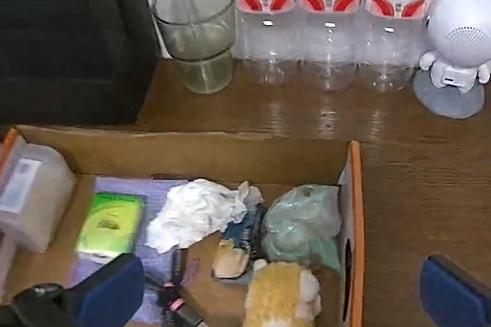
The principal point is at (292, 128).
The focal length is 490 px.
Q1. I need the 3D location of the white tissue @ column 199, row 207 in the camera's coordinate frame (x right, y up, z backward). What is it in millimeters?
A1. (-71, -52, -406)

